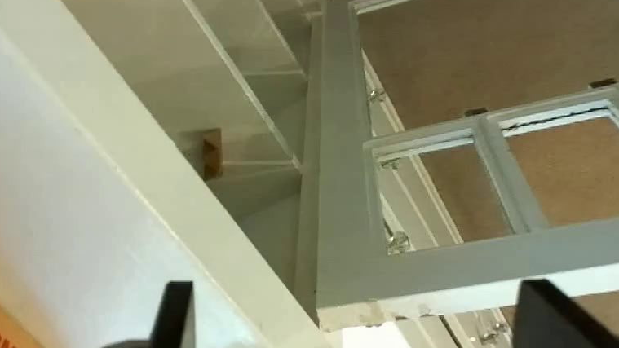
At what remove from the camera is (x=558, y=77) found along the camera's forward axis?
1253mm

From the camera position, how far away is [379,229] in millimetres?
534

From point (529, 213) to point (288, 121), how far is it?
0.368 m

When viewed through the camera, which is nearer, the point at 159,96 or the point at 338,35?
the point at 159,96

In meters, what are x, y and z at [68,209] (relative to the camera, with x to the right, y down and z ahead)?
(-0.119, 0.017, 0.285)

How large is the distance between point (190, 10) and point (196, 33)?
0.075ft

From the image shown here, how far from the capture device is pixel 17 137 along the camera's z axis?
26.3 cm

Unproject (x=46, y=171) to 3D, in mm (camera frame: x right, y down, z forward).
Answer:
(-124, -1, 273)

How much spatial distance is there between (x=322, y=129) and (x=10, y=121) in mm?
484

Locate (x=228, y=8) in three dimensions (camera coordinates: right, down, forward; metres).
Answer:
(-0.112, -0.226, 0.832)

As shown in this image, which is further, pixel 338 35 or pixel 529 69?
pixel 529 69

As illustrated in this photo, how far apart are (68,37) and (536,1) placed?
3.455 feet

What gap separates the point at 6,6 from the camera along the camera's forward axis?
248 mm

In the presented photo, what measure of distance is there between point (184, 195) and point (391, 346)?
0.346 metres

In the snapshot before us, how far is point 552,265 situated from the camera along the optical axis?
45.1 centimetres

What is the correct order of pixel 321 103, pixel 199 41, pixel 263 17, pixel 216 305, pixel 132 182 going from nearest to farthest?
pixel 132 182 < pixel 216 305 < pixel 199 41 < pixel 321 103 < pixel 263 17

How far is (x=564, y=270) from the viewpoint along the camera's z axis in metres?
0.445

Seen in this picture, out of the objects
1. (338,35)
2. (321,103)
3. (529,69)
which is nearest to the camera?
(321,103)

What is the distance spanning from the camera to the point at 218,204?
0.344 metres

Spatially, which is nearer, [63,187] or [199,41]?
[63,187]

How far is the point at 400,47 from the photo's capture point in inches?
47.52

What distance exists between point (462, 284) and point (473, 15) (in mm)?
835

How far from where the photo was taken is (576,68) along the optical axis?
124.4 centimetres
